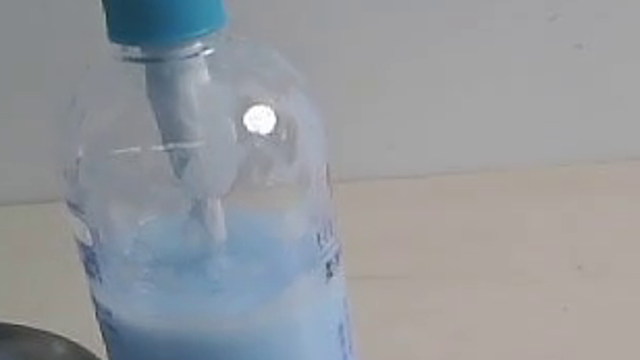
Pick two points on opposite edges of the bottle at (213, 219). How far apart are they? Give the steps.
Actual size ≈ 8.3 cm
Endpoints: (76, 239), (333, 202)
Size in the image = sqrt((333 - 76)^2 + (239 - 202)^2) = 260 px
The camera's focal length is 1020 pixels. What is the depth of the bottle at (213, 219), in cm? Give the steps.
Depth = focal length * actual size / size in the image = 1020 * 8.3 / 260 = 32.6 cm
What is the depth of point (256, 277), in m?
0.319
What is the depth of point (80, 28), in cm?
63.6
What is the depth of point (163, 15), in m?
0.298
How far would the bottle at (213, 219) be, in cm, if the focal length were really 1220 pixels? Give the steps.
Depth = focal length * actual size / size in the image = 1220 * 8.3 / 260 = 38.9 cm
